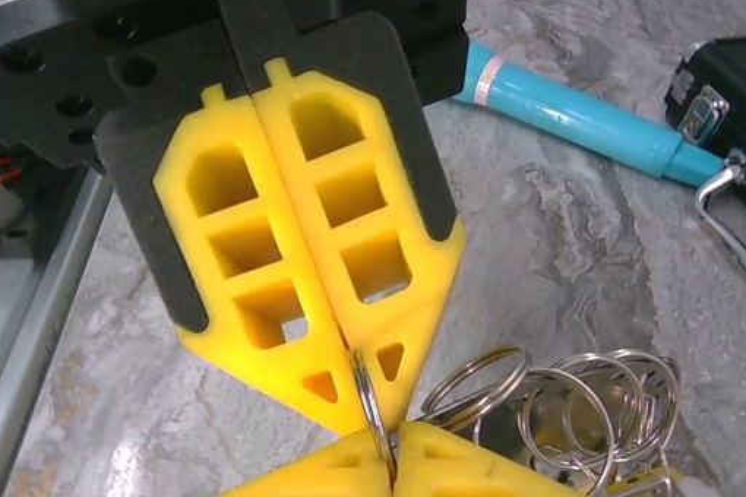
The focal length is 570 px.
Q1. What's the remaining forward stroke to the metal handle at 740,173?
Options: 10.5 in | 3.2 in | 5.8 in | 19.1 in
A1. 10.5 in

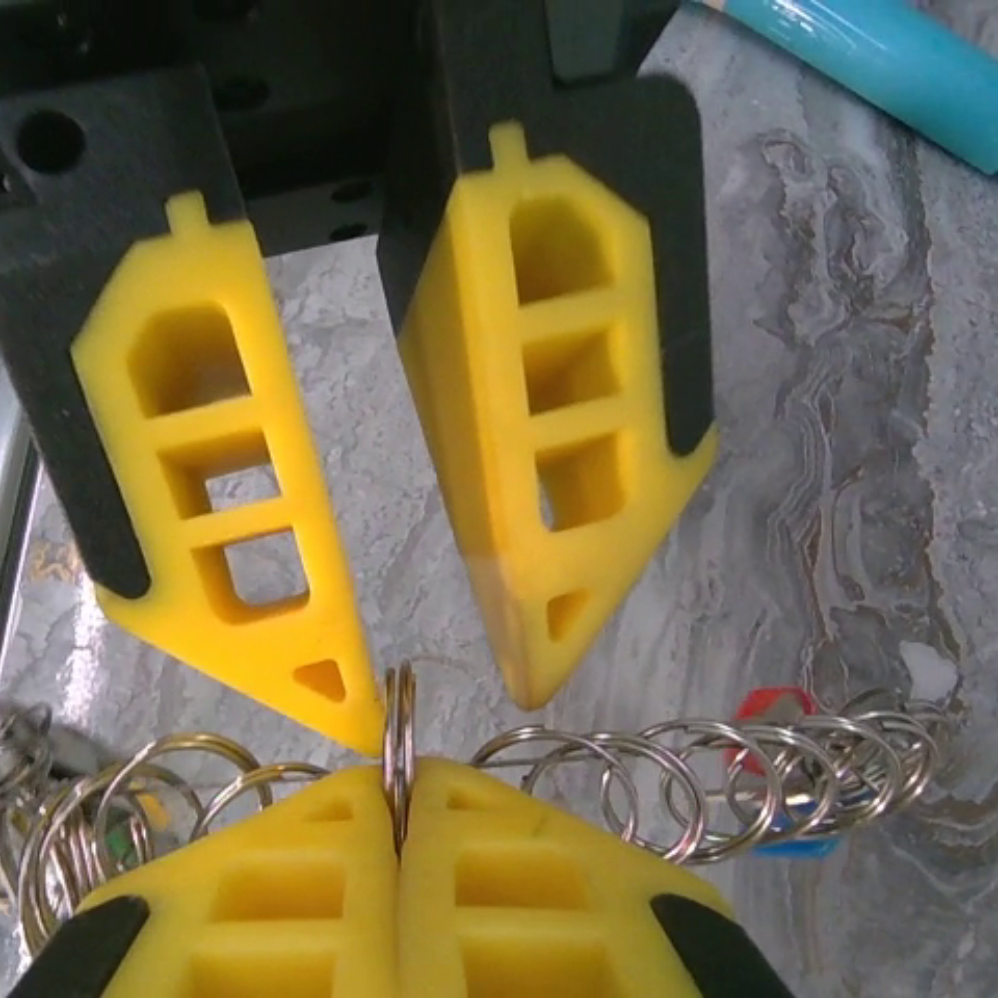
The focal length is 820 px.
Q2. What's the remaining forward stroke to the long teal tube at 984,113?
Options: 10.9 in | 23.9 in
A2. 10.9 in

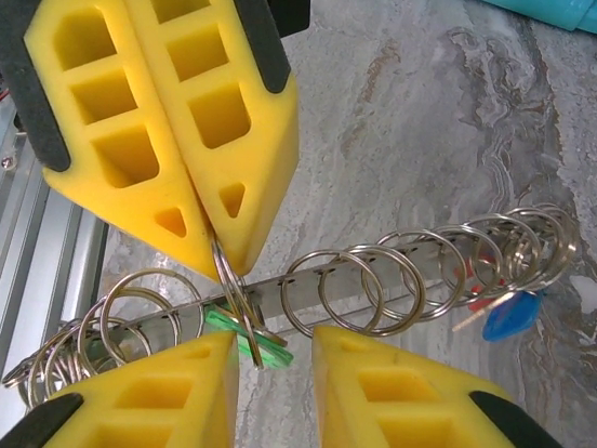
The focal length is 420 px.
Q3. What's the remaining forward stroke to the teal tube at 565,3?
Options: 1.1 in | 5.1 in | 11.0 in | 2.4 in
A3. 11.0 in

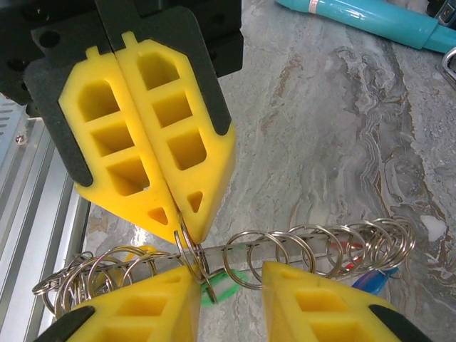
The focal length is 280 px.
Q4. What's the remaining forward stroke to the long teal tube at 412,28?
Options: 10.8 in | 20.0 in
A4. 10.8 in

